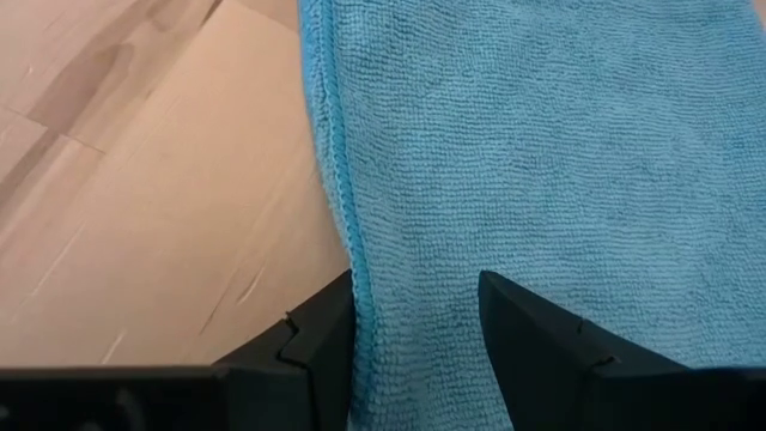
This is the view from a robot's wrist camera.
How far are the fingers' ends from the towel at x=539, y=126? approx. 71 millimetres
